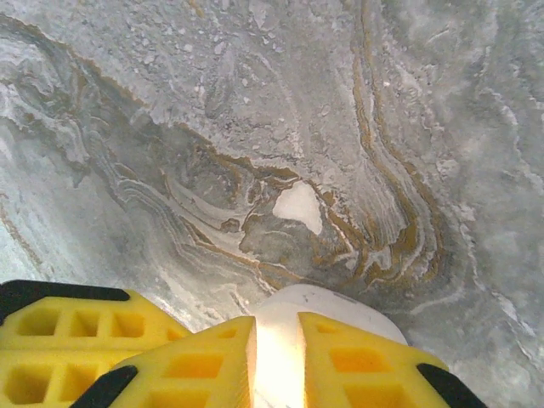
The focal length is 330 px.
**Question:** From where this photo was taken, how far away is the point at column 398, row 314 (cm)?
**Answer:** 12.2 centimetres

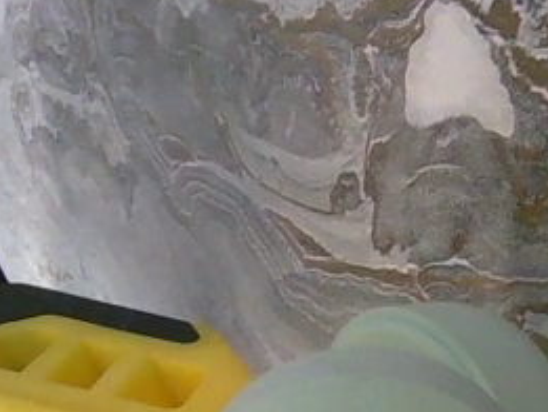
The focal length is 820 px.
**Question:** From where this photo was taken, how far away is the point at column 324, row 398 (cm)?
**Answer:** 7.9 centimetres

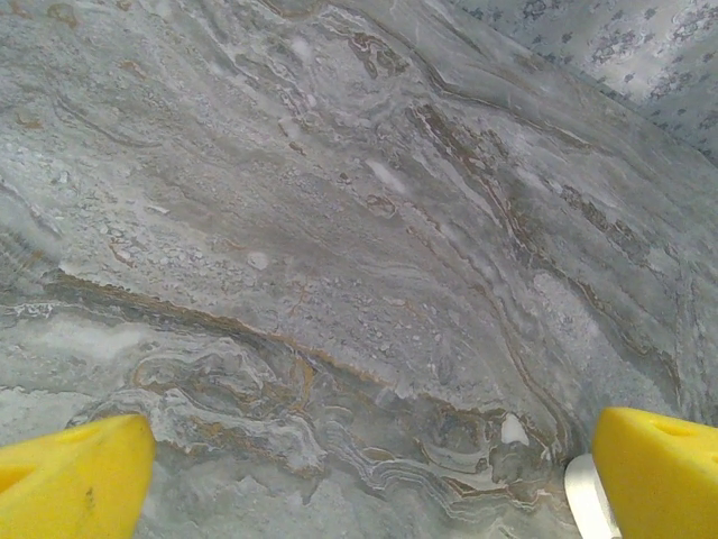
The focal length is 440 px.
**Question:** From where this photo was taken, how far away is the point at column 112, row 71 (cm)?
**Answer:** 23.3 centimetres

